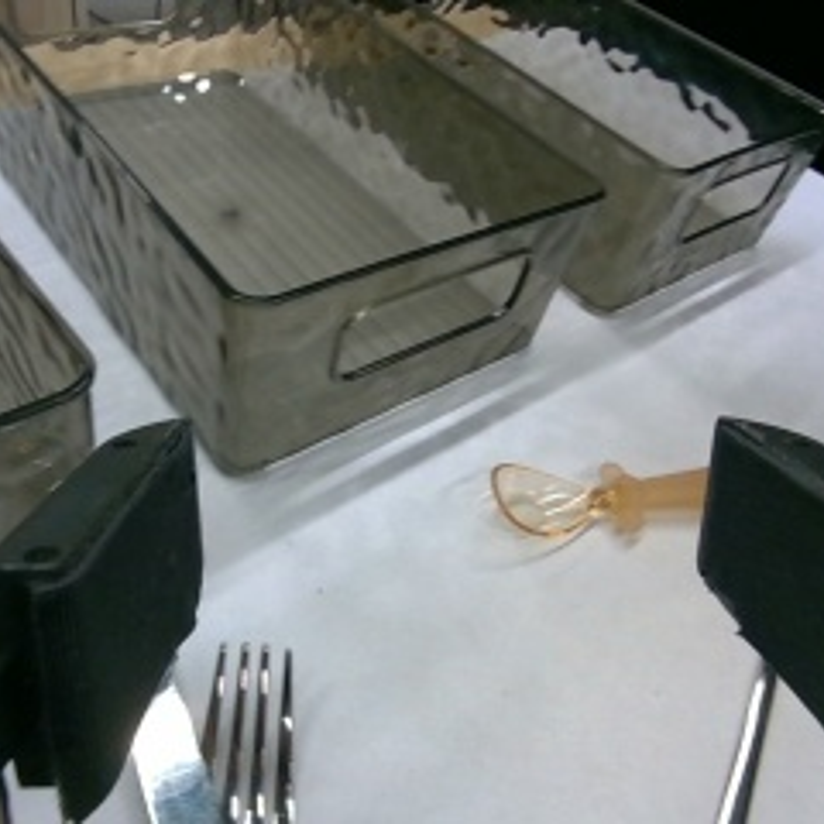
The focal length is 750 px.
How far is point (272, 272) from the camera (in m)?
0.315
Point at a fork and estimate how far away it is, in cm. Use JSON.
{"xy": [242, 753], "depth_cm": 18.7}
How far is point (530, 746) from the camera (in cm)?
20.4
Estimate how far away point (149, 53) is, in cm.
39.4
